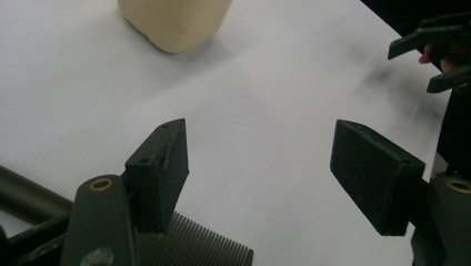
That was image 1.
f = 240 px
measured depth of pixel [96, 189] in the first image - 6.8 centimeters
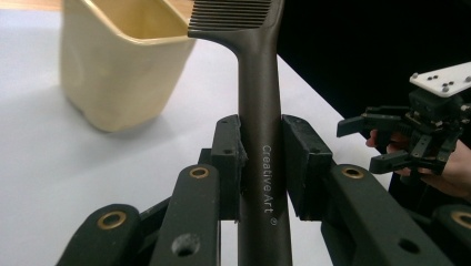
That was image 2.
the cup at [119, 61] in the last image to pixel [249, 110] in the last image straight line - 12.8 centimeters
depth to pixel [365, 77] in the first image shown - 35.9 centimeters
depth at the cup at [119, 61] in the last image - 17.5 centimeters
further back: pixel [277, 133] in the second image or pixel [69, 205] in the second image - pixel [69, 205] in the second image
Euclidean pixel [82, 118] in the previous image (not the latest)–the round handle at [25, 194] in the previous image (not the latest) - 6.1 centimeters
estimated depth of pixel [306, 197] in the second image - 7.8 centimeters
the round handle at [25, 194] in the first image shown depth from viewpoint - 13.8 centimeters
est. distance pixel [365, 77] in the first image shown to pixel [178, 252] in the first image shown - 34.6 centimeters
